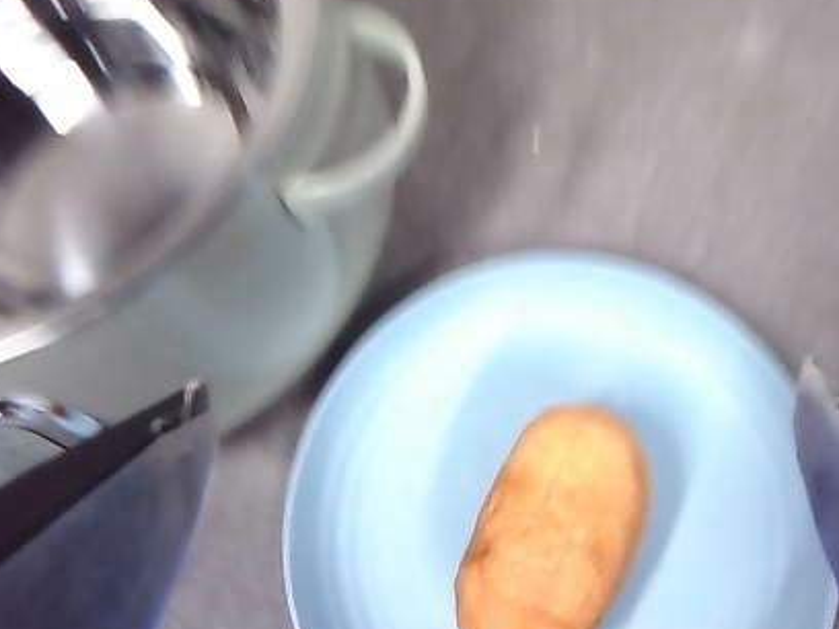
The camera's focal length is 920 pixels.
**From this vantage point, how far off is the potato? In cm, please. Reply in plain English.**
Approximately 29.9cm.

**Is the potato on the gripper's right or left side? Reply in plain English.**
Right, that's it.

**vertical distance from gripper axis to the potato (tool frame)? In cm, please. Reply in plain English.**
Roughly 12.6cm down.

